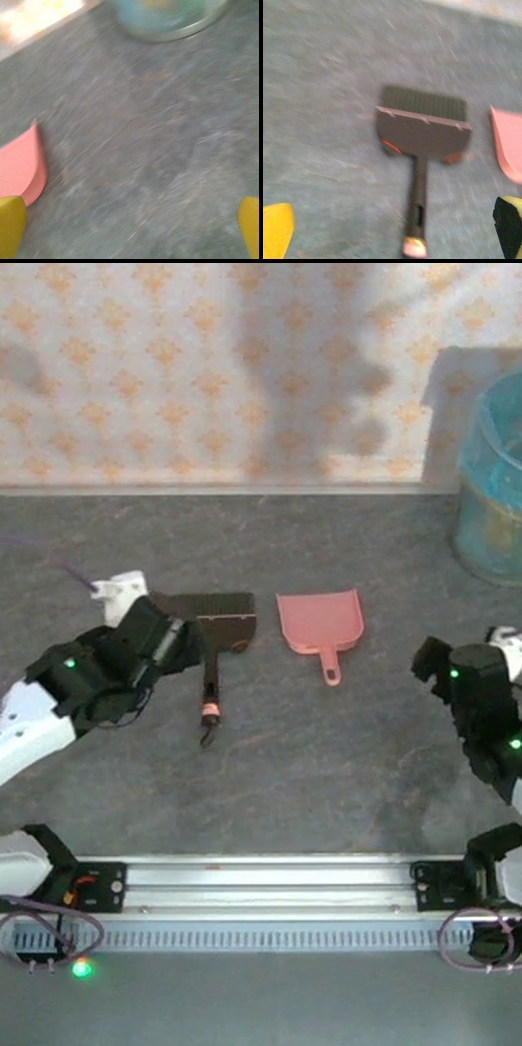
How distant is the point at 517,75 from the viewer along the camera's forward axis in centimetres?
42.2

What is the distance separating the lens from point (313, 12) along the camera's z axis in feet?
1.325

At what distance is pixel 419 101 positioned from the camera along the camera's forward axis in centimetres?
35.9

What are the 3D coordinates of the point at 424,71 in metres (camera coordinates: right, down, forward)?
(0.058, -0.106, 0.389)

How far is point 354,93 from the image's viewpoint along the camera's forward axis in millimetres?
350

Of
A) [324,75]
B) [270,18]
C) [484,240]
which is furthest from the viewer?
[270,18]

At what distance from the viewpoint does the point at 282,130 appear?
1.009ft

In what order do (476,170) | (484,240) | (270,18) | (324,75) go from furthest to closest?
(270,18), (324,75), (476,170), (484,240)

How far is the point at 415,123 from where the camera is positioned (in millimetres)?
335

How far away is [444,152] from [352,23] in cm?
29.8

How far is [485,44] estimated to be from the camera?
443 mm

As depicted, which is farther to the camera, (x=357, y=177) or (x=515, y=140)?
(x=515, y=140)

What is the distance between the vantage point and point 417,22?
0.436 metres

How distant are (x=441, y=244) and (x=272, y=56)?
39.2cm

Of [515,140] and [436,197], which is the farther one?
[515,140]

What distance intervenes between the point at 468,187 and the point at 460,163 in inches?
1.43

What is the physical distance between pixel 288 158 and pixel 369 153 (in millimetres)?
114

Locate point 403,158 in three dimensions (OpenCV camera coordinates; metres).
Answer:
(0.016, 0.044, 0.321)

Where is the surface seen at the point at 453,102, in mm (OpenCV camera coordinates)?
(106, -47, 371)

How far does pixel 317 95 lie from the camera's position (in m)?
0.338

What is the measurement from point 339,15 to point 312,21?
5.3 cm

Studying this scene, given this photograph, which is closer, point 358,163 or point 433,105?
point 358,163

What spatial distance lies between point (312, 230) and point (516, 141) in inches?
13.41
